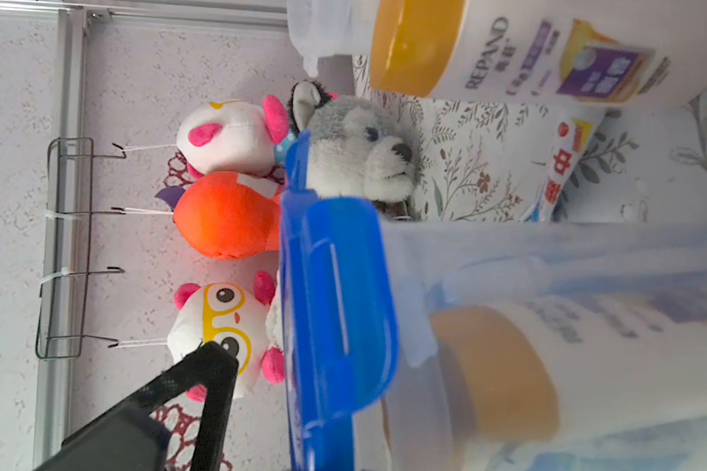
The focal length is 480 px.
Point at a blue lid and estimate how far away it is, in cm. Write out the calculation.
Position in the image: (338, 294)
Opposite edges: (288, 360), (397, 354)
Apparent size = sqrt((397 - 288)^2 + (360 - 354)^2) = 109 px
Actual size ≈ 2.1 cm
Distance from the camera = focal length * actual size / apparent size = 480 * 2.1 / 109 = 9.2 cm
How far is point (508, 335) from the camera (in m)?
0.105
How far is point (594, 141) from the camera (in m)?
0.224
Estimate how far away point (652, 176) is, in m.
0.195
